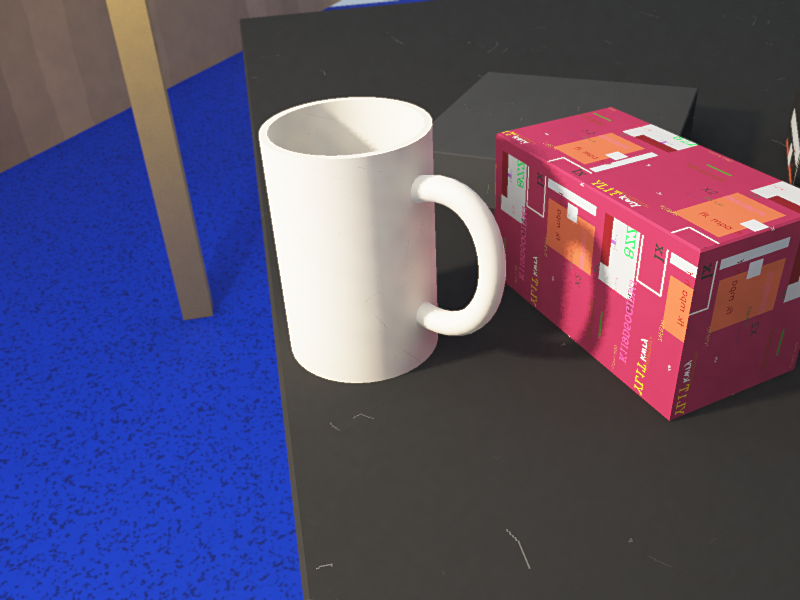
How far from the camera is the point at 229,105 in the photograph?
3.132 metres

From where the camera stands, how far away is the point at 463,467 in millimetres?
277

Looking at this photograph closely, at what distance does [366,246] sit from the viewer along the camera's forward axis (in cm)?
28.6

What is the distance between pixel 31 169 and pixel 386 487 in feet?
9.017

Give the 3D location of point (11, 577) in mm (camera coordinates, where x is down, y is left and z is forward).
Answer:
(438, 614, 1223)

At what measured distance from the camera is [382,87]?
651 mm

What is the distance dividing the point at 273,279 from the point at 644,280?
7.50 inches

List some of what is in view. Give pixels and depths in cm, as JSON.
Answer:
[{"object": "mug", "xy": [368, 237], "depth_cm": 28.4}]

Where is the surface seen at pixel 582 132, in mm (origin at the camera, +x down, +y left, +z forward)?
(-74, -81, 344)

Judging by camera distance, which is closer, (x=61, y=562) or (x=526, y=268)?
(x=526, y=268)

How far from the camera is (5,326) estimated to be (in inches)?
72.24

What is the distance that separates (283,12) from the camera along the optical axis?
4.122m

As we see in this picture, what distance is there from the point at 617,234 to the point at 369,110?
113 millimetres

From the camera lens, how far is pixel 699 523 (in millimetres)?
251

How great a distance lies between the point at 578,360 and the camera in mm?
326

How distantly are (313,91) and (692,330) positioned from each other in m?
0.459

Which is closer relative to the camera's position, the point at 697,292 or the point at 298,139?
the point at 697,292

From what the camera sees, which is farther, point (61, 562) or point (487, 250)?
point (61, 562)
